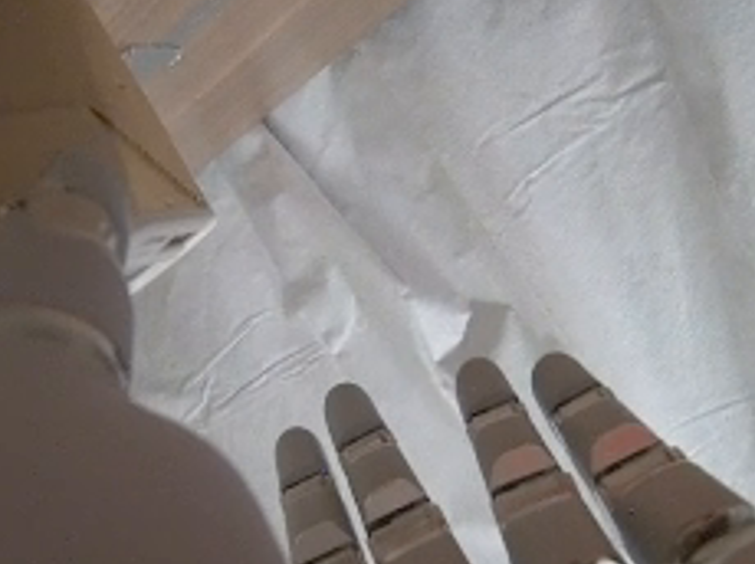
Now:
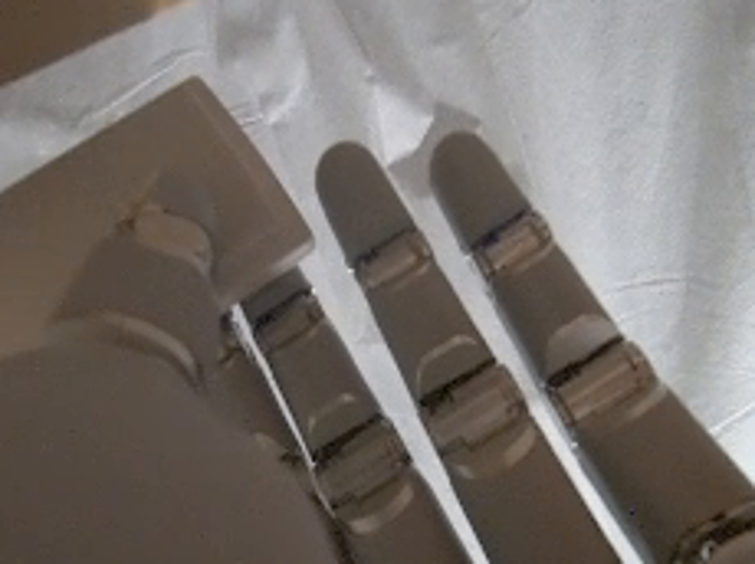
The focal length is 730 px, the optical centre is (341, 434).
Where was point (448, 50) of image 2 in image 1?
[468, 258]
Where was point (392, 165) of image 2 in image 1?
[440, 361]
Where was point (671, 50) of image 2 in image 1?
[663, 206]
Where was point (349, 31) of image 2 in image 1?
[383, 263]
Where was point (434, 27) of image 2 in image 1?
[453, 242]
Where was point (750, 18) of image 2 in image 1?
[723, 162]
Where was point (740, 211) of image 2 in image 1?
out of view
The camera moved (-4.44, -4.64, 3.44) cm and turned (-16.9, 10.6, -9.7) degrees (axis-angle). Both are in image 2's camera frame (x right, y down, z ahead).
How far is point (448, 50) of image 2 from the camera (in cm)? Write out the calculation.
In image 1: (468, 258)
Lens distortion: small, but non-square pixels can throw off triangulation
Estimated depth: about 54.2 cm
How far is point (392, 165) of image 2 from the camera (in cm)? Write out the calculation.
In image 1: (440, 361)
Lens distortion: small, but non-square pixels can throw off triangulation
Estimated depth: about 58.9 cm
